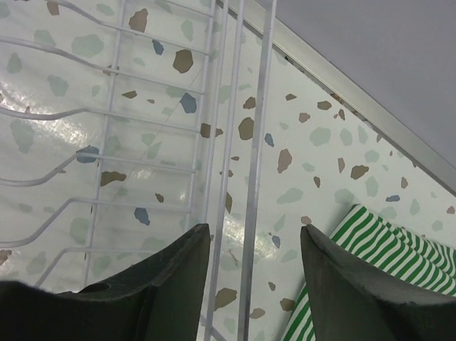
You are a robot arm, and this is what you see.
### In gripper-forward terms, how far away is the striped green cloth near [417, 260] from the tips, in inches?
2.0 inches

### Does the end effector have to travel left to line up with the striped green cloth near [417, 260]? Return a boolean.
false

